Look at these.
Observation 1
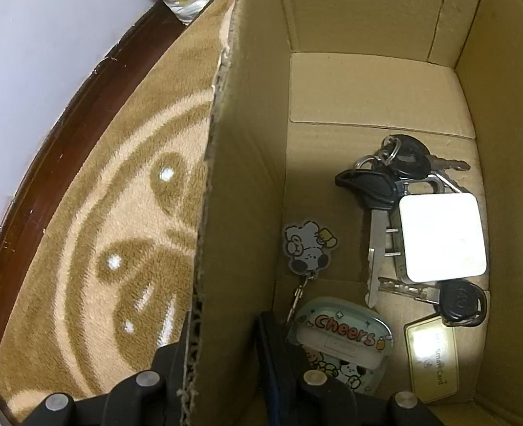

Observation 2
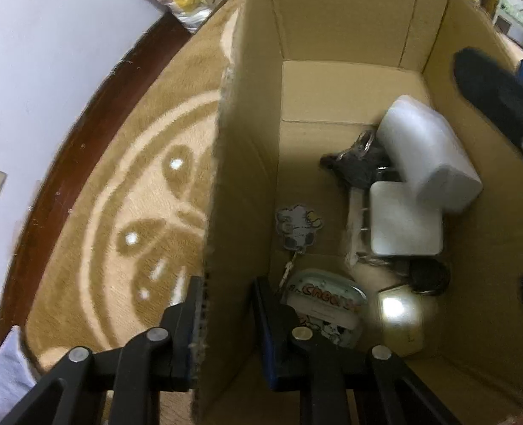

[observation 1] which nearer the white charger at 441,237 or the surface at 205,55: The white charger at 441,237
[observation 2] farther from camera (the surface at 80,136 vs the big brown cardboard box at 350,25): The surface at 80,136
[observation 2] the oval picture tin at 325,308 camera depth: 13.5 cm
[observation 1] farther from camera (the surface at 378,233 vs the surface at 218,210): The surface at 378,233
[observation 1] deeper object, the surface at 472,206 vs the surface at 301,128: The surface at 301,128
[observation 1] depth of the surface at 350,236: 16.5 cm
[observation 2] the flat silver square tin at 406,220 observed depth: 14.2 cm
